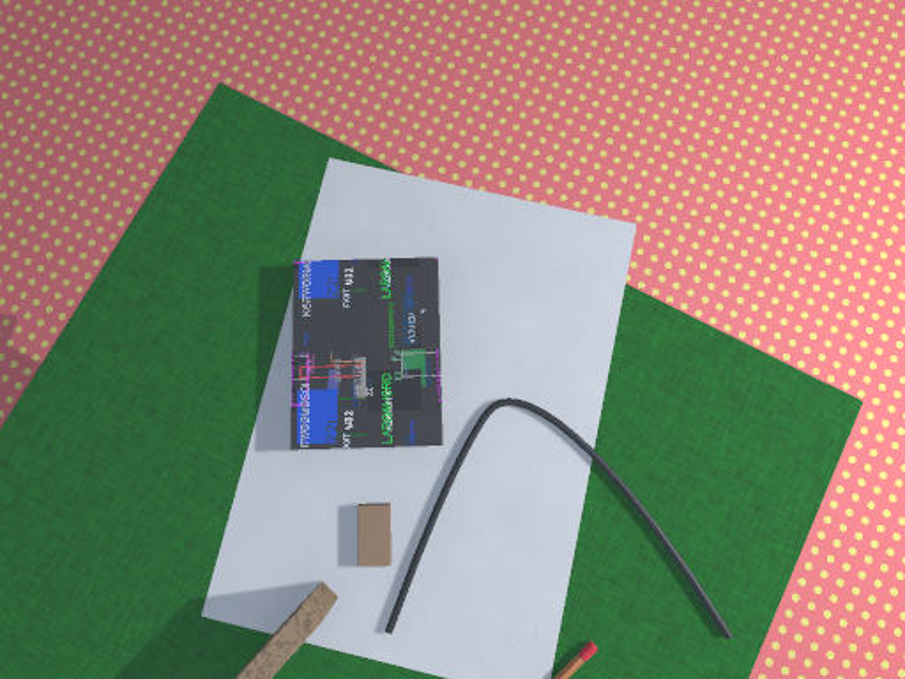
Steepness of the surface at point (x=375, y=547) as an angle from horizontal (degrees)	0
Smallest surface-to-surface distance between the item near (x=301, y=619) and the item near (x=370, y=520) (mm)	32
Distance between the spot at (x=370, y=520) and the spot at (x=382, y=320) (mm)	172
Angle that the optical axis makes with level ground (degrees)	82
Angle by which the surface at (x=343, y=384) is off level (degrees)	0
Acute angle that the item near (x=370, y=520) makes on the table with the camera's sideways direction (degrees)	88
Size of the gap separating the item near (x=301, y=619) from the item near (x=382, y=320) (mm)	112
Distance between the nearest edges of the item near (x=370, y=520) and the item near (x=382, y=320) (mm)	49
